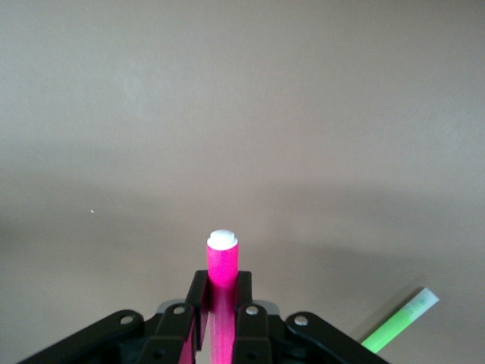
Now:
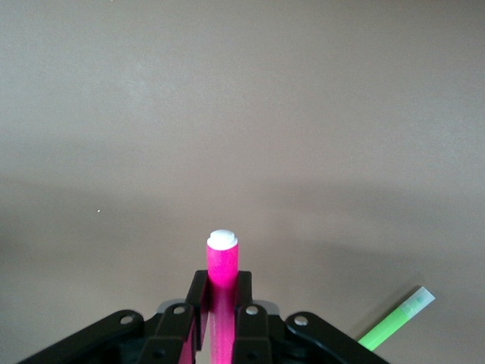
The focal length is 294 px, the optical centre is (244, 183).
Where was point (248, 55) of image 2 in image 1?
[245, 51]
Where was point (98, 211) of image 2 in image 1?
[92, 211]
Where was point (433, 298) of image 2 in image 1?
[437, 299]
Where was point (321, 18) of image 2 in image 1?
[319, 12]
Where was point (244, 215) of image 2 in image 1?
[241, 215]
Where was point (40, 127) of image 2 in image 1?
[32, 125]
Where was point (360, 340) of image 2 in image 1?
[363, 343]
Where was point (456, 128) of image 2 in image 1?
[459, 124]
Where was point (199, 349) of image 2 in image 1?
on the gripper
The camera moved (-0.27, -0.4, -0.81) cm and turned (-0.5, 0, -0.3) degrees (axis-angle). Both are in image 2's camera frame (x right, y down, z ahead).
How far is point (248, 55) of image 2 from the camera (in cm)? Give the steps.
In image 1: (245, 51)
Lens distortion: small
Without the rotation = (245, 51) rotated by (0.5, 0, 0.3) degrees = (246, 48)
Disparity in y = 48 - 55 = -7 px, too small to triangulate
Estimated depth ≈ 28.9 cm
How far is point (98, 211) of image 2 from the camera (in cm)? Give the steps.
In image 1: (92, 211)
Lens distortion: small
Without the rotation = (92, 211) rotated by (0.5, 0, 0.3) degrees = (92, 208)
Disparity in x = 92 - 98 = -6 px, too small to triangulate
Estimated depth ≈ 32.8 cm
